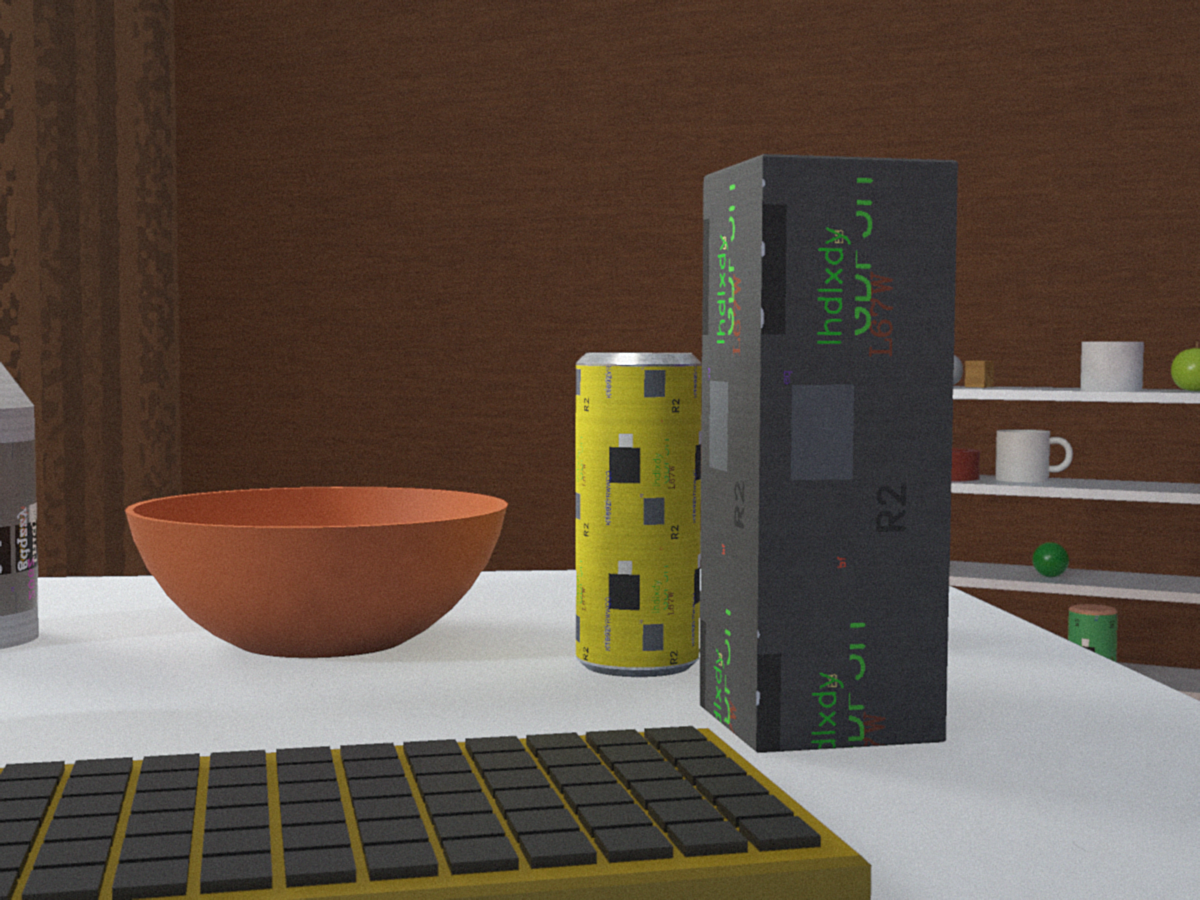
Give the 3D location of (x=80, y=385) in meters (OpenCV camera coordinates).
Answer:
(-1.621, -0.201, 4.745)

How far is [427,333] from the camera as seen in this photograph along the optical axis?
185.69 inches

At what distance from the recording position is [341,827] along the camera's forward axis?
382 millimetres

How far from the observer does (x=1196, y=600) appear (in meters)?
2.31

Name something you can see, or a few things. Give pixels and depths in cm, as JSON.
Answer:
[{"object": "box", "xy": [827, 450], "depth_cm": 51.2}, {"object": "bowl", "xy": [319, 566], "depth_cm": 62.2}]

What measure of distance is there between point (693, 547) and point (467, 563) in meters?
0.10

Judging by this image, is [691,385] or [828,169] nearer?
[828,169]

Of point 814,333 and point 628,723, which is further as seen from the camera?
point 628,723

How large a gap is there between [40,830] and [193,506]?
0.36 m

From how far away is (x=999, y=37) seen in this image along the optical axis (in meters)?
3.92

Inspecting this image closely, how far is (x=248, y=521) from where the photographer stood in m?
0.76

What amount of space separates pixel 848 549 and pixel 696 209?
12.663 feet

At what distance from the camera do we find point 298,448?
16.262ft

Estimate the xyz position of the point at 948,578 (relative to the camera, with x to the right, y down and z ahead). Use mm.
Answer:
(120, 44, 526)

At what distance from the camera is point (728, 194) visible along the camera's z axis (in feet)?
1.76

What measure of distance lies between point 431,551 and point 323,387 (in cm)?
434.2

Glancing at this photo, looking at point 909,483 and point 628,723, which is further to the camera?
point 628,723

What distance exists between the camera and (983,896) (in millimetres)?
383
